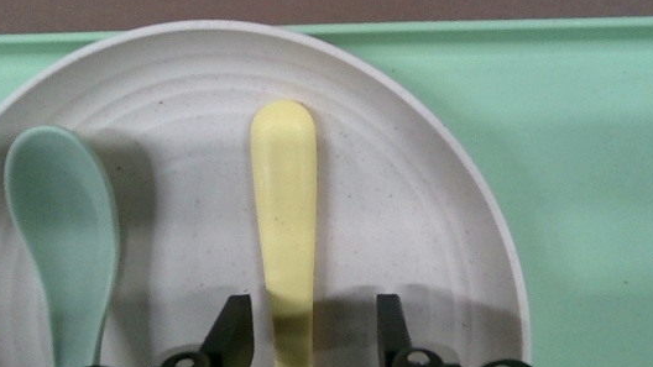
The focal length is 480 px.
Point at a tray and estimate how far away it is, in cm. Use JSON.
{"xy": [596, 125], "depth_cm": 16.7}
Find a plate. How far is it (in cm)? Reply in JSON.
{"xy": [165, 97], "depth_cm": 16.8}
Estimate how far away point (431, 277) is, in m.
0.166
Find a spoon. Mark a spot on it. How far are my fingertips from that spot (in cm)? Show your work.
Where the fingertips would meet: pixel (314, 319), depth ~ 16.4 cm
Spoon: pixel (58, 189), depth ~ 16.0 cm
Forward = object depth - fingertip depth = 16.0 - 16.4 = -0.4 cm
Right of the fingertips ~ -8.6 cm
Down from the fingertips ~ -4.5 cm
Total distance = sqrt(forward**2 + right**2 + down**2) = sqrt((-0.4)**2 + (-8.6)**2 + (-4.5)**2) = 9.7 cm
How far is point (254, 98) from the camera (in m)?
0.167
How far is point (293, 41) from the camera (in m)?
0.146
